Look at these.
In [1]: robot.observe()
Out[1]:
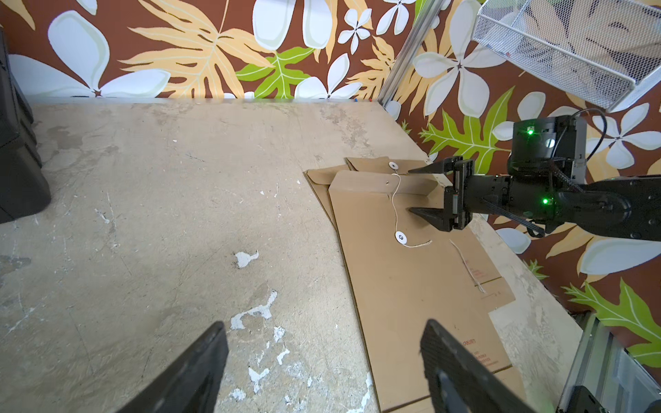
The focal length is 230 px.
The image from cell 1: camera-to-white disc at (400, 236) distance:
17 inches
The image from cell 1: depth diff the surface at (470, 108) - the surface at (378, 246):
8 inches
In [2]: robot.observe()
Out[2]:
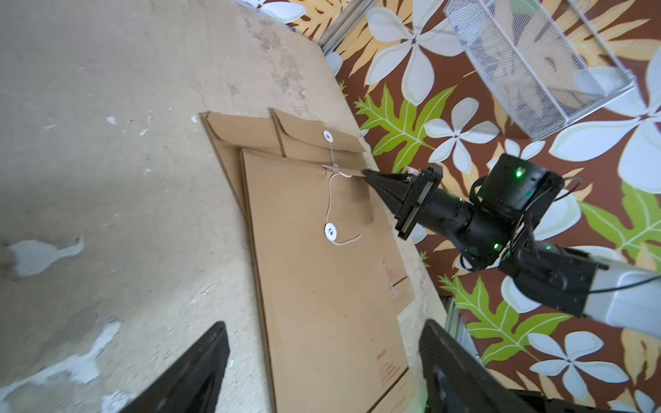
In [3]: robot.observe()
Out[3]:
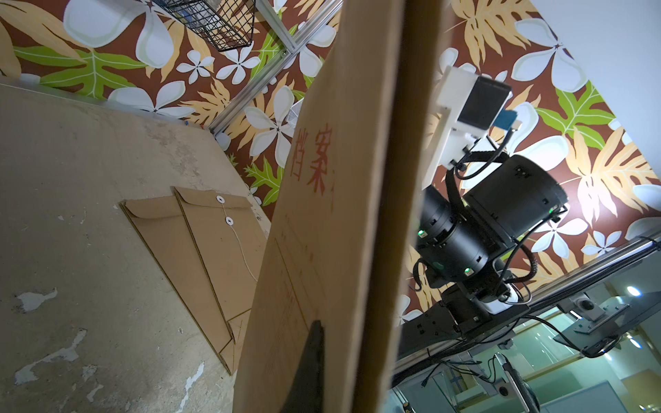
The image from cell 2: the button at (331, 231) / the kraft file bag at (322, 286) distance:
3 inches
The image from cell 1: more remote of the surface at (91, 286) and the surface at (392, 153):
the surface at (392, 153)
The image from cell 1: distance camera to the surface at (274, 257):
13 inches
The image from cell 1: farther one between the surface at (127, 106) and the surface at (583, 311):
the surface at (583, 311)
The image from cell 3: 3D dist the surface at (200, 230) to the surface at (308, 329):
20 inches
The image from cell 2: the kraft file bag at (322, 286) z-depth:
12 inches
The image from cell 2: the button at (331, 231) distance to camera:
14 inches
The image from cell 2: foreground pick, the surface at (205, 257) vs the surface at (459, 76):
the surface at (205, 257)
